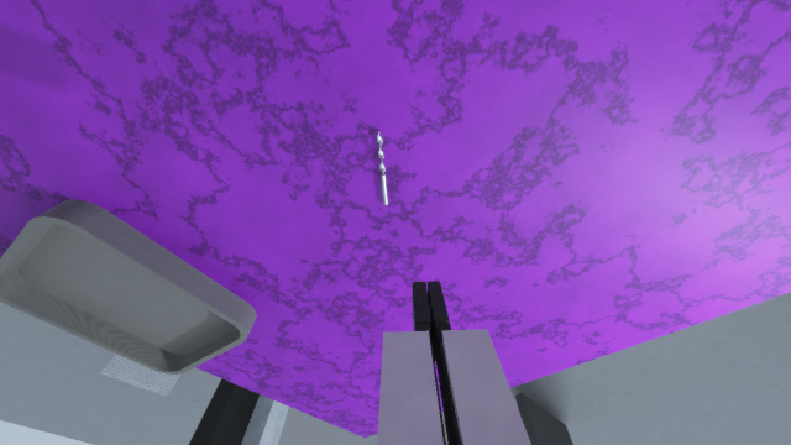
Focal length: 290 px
Cam view up-or-down from the tool axis for pixel x=759, y=30: up
the tray located at x=119, y=292 approach depth from fingertips (centimeters): 13.7
the tray located at x=119, y=292 horizontal side vs hand: left
lateral gap from the gripper to the drill bit located at x=382, y=168 (centimeters): left: 2.4
delta to pixel x=430, y=172 (gripper frame) (centimeters): right: 1.2, up: 3.0, forward: 10.7
pixel x=84, y=135 distance (gripper tips) (centimeters): 26.2
pixel x=759, y=30 lateral offset from the gripper axis (centimeters): right: 18.6
